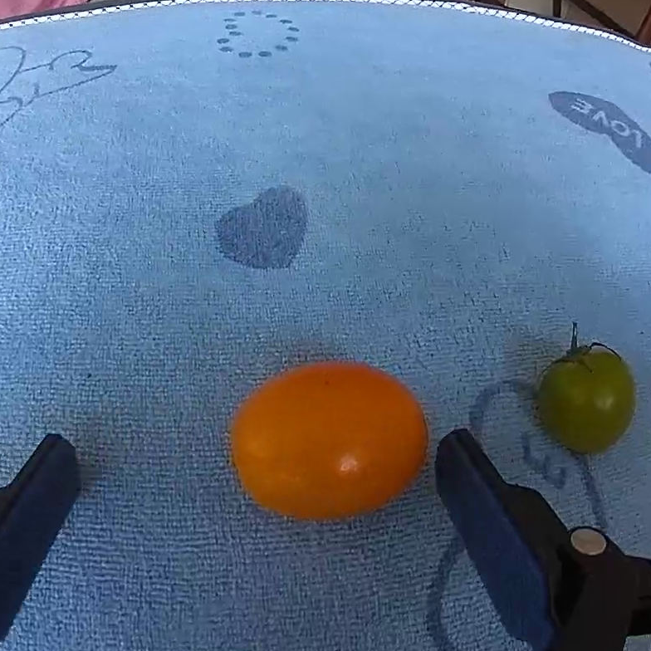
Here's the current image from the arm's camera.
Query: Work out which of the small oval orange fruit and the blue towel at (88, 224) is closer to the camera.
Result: It's the small oval orange fruit.
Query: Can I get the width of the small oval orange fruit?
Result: I'd say 0.043 m.
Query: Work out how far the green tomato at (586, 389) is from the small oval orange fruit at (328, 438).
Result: That's roughly 0.073 m.
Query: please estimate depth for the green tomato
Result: Around 0.112 m.
